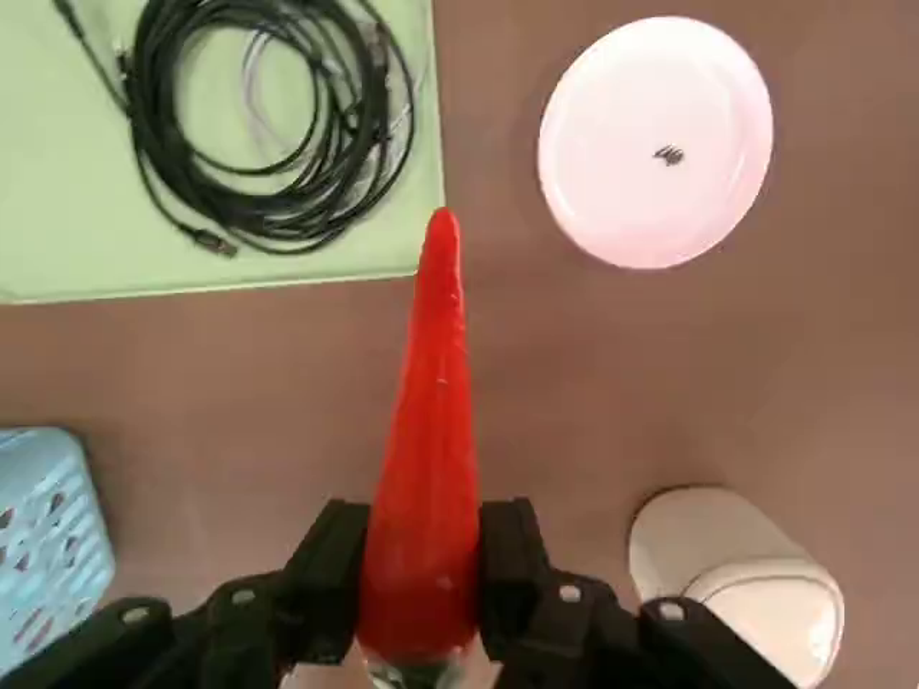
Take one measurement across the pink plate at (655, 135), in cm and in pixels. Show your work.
True size ≈ 18.5 cm
Edge pixels: (539, 142), (771, 142)
Size in the image = 771 − 539 = 232 px
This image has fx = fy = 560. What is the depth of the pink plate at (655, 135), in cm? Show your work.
Depth = focal length × true size / size in the image = 560 × 18.5 / 232 = 44.7 cm
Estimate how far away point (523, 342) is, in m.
0.48
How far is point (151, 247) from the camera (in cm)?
44.1
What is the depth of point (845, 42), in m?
0.43
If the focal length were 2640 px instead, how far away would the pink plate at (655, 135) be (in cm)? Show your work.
Depth = focal length × true size / size in the image = 2640 × 18.5 / 232 = 210.5 cm
